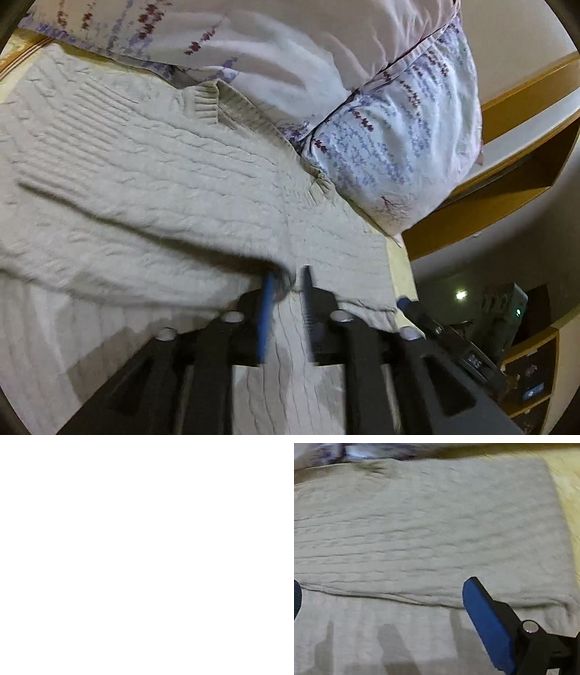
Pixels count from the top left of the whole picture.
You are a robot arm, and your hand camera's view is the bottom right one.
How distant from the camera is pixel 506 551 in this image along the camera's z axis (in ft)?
0.597

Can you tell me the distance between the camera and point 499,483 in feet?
0.681

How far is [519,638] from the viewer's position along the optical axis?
80 mm

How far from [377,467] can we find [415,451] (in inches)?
1.98

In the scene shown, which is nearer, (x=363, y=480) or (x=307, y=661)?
(x=307, y=661)

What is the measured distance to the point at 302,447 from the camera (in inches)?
8.88

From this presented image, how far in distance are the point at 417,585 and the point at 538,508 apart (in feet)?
0.415

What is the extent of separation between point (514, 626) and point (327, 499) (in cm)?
25.0

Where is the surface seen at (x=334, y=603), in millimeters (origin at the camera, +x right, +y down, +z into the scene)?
(-86, 41, 180)

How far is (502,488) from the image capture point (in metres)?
0.205

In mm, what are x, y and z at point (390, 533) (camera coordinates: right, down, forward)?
(-43, -24, 206)

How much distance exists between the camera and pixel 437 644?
0.155m

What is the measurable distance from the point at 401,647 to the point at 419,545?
87 millimetres

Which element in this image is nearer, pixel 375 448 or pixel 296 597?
pixel 296 597

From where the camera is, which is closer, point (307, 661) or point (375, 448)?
point (307, 661)

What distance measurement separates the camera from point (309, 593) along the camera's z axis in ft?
0.614

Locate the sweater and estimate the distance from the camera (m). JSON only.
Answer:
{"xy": [402, 532], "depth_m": 0.205}

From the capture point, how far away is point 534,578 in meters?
0.167
